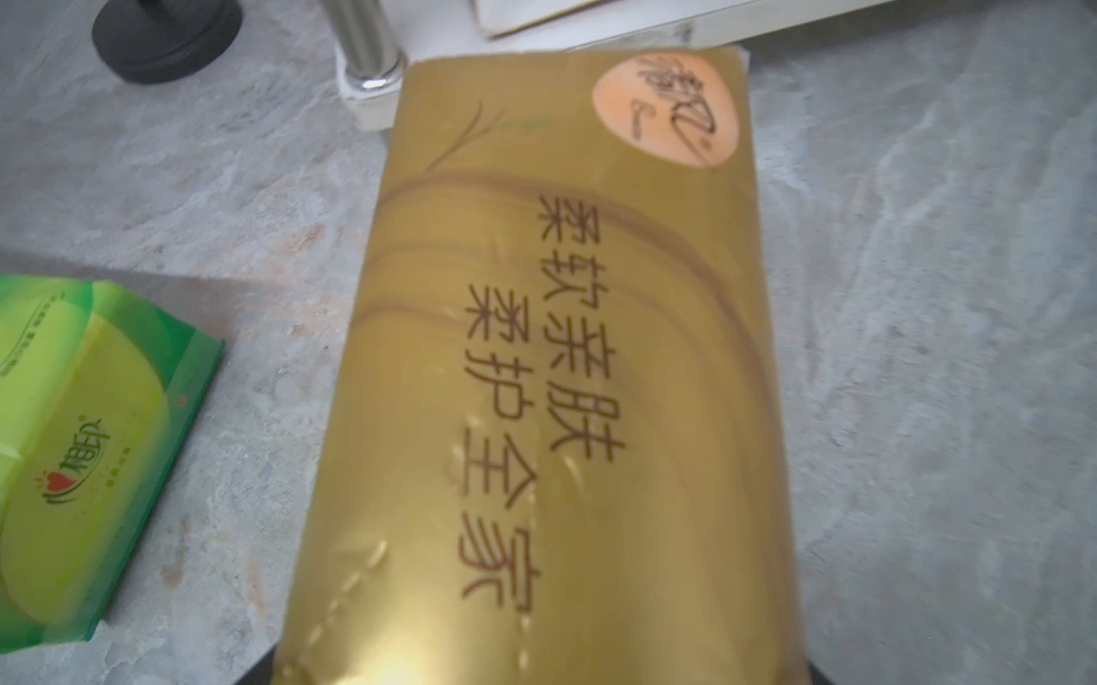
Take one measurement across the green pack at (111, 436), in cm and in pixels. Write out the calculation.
Real span ≈ 13.0 cm
Opposite edges: (111, 283), (111, 592)
Apparent span = 592 - 283 = 309 px
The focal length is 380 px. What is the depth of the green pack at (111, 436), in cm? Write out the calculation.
Depth = focal length * real span / apparent span = 380 * 13.0 / 309 = 16.0 cm
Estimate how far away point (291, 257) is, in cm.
24.1
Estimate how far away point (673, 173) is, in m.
0.08
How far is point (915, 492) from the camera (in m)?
0.17
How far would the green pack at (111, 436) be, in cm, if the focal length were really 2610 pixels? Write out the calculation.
Depth = focal length * real span / apparent span = 2610 * 13.0 / 309 = 109.8 cm
